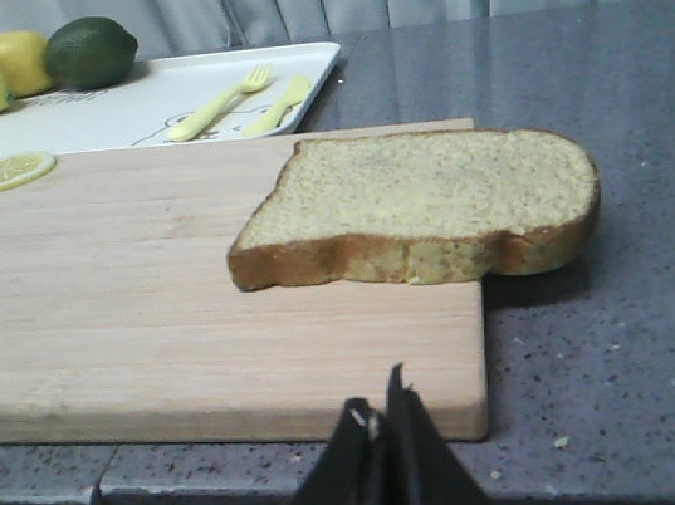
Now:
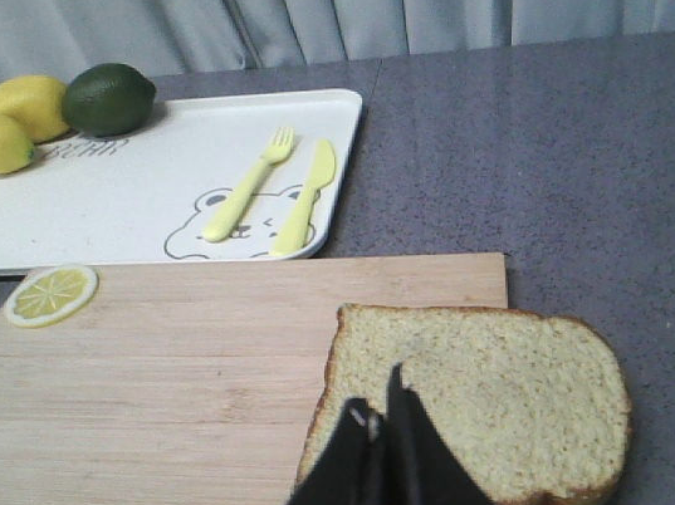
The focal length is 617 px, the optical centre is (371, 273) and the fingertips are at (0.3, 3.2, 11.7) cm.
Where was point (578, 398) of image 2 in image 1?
[542, 175]
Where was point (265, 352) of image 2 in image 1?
[219, 193]
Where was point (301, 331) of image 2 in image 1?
[258, 178]
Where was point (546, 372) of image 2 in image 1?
[509, 162]
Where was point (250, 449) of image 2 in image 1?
[192, 252]
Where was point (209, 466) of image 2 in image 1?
[144, 266]
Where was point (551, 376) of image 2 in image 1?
[513, 164]
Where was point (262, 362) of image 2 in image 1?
[214, 199]
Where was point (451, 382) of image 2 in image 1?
[408, 174]
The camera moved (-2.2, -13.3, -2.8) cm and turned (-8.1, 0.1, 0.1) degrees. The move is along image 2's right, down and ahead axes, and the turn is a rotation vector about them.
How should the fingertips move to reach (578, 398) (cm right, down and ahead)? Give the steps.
In image 1: (542, 175)
Lens distortion: small
Corrected for the turn = (542, 175) rotated by (8.1, -0.1, -0.1) degrees = (546, 83)
Disparity in y = 83 - 398 = -315 px
Pixels from centre = 83 - 273 = -190 px
Depth = (focal length * move down - pixels from centre * move ahead) / disparity = (617 * (-13.3) - (-190) * (-2.8)) / (-315) = (-8206.1 - 532) / (-315) = -8738.1 / (-315) = 27.7 cm
Right of the camera = (x - centre x) * depth / focal length = (578 - 371) * 27.7 / 617 = 9.3 cm
Down from the camera = (y - centre y) * depth / focal length = (398 - 273) * 27.7 / 617 = 5.6 cm
Offset = (right, down, depth) - fingertips = (9.3, 5.6, 27.7) - (0.3, 3.2, 11.7) = (9.0, 2.4, 16.0) cm
Would closing now pinch that exact spot? no
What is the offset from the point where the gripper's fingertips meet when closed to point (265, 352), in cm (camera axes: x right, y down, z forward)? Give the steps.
In image 1: (219, 193)
Lens distortion: small
Corrected for the turn = (219, 193) rotated by (8.1, -0.1, -0.1) degrees = (213, 102)
Disparity in y = 102 - 352 = -250 px
Pixels from centre = 102 - 273 = -171 px
Depth = (focal length * move down - pixels from centre * move ahead) / disparity = (617 * (-13.3) - (-171) * (-2.8)) / (-250) = (-8206.1 - 478.8) / (-250) = -8684.9 / (-250) = 34.7 cm
Right of the camera = (x - centre x) * depth / focal length = (265 - 371) * 34.7 / 617 = -6.0 cm
Down from the camera = (y - centre y) * depth / focal length = (352 - 273) * 34.7 / 617 = 4.4 cm
Offset = (right, down, depth) - fingertips = (-6.0, 4.4, 34.7) - (0.3, 3.2, 11.7) = (-6.3, 1.2, 23.0) cm
Would closing now pinch that exact spot? no
